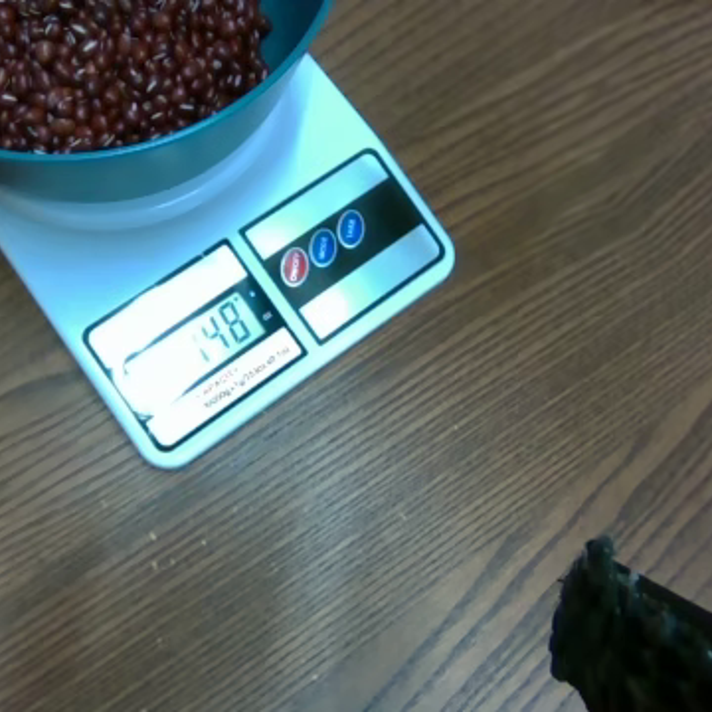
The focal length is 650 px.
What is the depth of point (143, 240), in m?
0.249
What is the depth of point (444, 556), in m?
0.252
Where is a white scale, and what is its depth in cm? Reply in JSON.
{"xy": [214, 283], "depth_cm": 24.9}
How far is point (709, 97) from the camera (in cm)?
30.9
